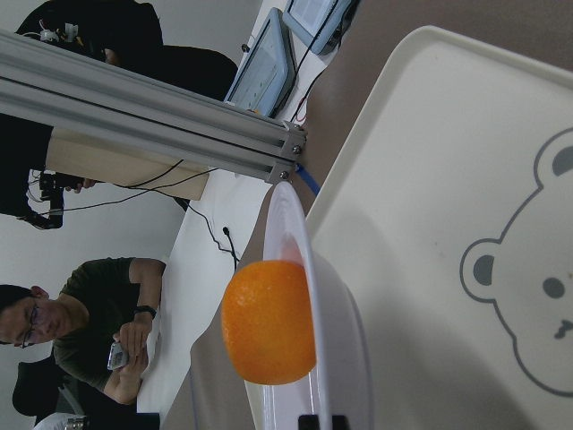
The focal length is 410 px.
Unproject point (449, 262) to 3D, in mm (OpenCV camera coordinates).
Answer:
(100, 30, 254)

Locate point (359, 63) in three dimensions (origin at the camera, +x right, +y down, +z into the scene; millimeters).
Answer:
(69, -143, 392)

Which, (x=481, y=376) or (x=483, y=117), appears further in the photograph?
(x=483, y=117)

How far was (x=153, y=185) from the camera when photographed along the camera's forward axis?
113.7 cm

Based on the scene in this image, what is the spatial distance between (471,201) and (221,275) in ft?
2.303

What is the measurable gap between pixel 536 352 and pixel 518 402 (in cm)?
2.7

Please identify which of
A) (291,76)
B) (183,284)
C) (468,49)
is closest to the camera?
(468,49)

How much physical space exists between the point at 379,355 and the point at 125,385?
4.075ft

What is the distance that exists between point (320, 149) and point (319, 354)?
0.291 metres

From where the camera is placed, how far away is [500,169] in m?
0.236

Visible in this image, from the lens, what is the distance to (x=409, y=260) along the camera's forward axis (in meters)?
0.284

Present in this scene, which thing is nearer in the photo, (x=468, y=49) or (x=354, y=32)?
(x=468, y=49)

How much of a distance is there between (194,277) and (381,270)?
0.826 metres

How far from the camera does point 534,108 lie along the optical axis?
8.85 inches

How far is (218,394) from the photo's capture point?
53.5 centimetres

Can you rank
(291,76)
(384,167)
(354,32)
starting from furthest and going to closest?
(291,76), (354,32), (384,167)

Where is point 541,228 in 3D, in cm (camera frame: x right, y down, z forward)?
(12.9, 0.8, 20.9)

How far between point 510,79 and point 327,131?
0.196 metres

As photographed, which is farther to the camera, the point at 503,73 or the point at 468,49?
the point at 468,49

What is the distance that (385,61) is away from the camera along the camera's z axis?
355 mm

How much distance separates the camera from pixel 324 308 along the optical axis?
172 millimetres

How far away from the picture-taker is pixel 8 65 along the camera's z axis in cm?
32.8

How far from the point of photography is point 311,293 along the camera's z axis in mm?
164
